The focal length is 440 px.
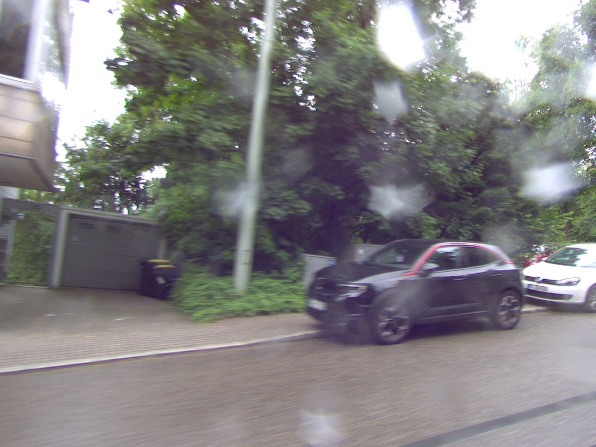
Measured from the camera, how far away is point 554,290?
977 cm

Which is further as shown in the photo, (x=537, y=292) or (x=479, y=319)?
(x=537, y=292)

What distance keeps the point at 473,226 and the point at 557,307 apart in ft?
10.8

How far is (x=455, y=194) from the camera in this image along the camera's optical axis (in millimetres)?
13701

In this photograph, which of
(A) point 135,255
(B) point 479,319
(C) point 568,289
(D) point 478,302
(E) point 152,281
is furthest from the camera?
(A) point 135,255

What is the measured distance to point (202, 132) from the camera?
8737 mm

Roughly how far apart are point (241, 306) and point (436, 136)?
677 cm

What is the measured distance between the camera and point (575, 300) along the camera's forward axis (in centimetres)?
965

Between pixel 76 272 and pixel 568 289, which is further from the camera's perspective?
pixel 76 272

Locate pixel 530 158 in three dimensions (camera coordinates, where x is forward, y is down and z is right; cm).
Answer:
(1241, -181, 672)

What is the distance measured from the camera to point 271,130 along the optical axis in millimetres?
10659

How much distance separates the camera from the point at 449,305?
7.02 meters

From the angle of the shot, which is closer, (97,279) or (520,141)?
(97,279)

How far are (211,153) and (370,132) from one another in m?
3.71

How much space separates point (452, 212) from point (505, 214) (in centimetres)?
152

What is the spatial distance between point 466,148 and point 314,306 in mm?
8593

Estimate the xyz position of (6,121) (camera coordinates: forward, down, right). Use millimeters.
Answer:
(7022, -1494, -4427)

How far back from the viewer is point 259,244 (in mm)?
9782

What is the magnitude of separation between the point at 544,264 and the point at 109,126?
19.6 m

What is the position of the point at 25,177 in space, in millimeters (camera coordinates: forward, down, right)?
(10216, -985, -6051)

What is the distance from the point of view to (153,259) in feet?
42.5

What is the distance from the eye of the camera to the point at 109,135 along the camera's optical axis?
21138 mm

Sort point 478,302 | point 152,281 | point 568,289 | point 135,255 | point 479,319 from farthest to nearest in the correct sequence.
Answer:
point 135,255 → point 152,281 → point 568,289 → point 479,319 → point 478,302
